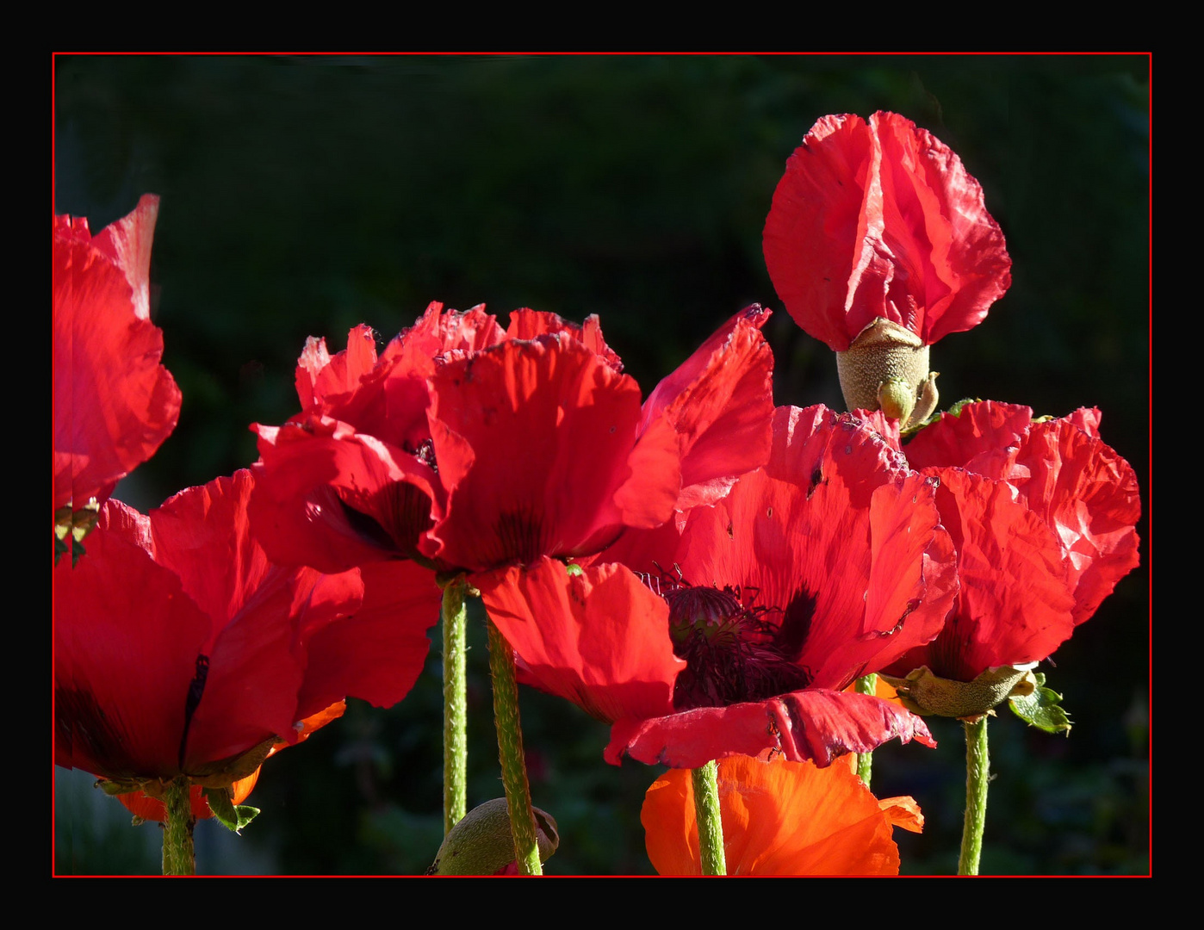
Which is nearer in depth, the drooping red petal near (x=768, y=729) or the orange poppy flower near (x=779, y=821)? The drooping red petal.
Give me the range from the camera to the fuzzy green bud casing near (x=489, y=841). About 21.2 inches.
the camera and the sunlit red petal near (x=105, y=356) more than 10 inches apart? Yes.
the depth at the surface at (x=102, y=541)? About 20.2 inches.
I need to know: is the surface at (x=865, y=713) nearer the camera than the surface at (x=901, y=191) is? Yes.
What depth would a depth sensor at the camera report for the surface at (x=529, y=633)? About 19.1 inches.
